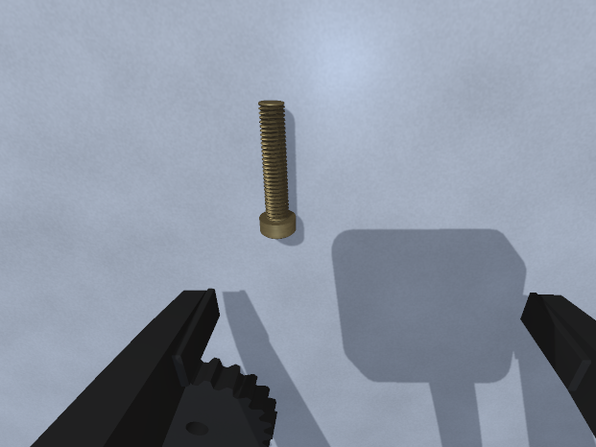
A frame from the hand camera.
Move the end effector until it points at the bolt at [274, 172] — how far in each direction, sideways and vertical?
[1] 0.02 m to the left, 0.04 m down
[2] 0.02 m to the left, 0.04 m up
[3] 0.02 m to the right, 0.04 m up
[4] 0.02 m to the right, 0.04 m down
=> 2
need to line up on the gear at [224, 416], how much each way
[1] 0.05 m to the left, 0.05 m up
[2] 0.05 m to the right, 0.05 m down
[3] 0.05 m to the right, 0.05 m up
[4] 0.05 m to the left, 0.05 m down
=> 4
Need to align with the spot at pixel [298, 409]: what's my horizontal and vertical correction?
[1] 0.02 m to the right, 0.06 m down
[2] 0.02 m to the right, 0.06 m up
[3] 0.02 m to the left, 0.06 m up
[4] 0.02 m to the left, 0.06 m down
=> 4
